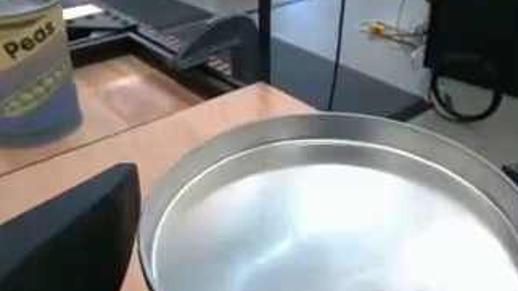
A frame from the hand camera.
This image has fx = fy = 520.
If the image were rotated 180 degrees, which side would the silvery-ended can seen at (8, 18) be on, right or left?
Right

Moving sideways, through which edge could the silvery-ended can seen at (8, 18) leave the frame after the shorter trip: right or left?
Left

